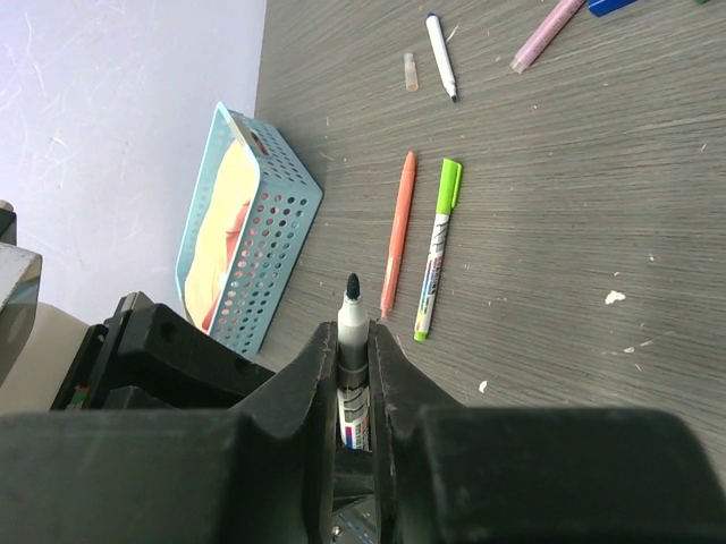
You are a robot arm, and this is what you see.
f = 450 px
### What's the distance from my viewpoint to the point at (131, 340)? Use centimeters.
14.6 cm

### Pick the farther one: the point at (340, 330) or the point at (562, 239).
The point at (562, 239)

### Which object has the greater depth, the point at (233, 178) or the point at (369, 484)?
The point at (233, 178)

### Between the point at (131, 340) and the point at (567, 68), what's the distance? Use centimeters.
27.7 cm

### Distance of the point at (24, 401) from the lens? Use centimeters.
12.8 cm

### How far does the camera sit from the point at (567, 68)? Use centimeters.
26.6 cm

